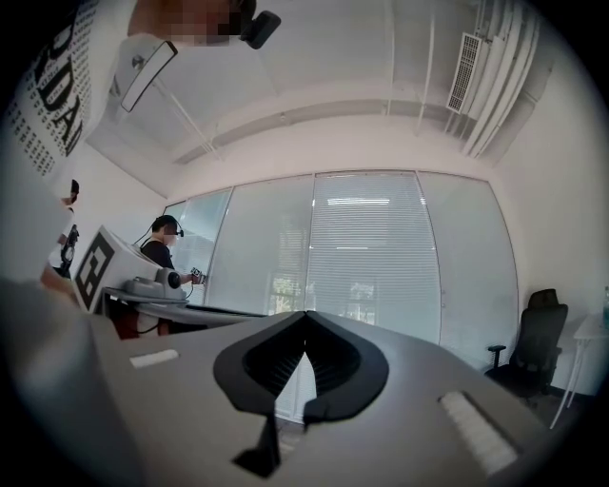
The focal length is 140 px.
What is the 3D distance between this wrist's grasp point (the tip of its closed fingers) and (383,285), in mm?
1209

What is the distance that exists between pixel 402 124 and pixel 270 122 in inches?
85.80

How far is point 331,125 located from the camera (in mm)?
1871

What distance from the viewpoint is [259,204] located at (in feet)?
5.405

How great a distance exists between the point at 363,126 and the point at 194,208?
117.68 inches

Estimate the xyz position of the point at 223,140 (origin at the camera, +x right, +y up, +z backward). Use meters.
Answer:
(-1.672, 2.046, -2.332)

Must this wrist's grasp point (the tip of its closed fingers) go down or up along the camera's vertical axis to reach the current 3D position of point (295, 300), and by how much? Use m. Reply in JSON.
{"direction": "down", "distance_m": 0.472}

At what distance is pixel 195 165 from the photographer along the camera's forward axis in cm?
253.3

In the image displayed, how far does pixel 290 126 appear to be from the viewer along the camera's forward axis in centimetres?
207.6

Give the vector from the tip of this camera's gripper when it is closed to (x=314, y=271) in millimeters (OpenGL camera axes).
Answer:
(88, -220, -1141)

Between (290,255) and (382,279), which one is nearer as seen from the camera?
(382,279)

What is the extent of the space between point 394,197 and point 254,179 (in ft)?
5.663

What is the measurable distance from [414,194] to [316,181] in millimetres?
1072

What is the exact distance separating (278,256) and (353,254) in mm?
705

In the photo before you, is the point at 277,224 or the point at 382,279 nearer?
the point at 382,279

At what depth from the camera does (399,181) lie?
52.28 inches

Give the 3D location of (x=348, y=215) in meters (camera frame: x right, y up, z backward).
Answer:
(0.417, 0.244, -1.337)

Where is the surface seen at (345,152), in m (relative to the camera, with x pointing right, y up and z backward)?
(0.512, 1.116, -1.615)

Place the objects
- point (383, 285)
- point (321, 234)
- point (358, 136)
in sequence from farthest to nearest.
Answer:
point (358, 136)
point (321, 234)
point (383, 285)

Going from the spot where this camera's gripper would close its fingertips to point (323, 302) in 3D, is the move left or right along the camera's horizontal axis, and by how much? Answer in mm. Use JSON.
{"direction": "right", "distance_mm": 156}

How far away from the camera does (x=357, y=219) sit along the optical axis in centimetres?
130.6

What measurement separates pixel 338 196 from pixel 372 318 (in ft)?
3.876

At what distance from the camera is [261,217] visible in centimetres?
158.0

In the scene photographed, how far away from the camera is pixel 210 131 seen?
2028 millimetres

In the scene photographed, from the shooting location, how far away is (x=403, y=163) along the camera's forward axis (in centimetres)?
138.2

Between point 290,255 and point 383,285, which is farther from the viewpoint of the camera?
point 290,255

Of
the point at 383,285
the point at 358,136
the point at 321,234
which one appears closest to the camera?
the point at 383,285
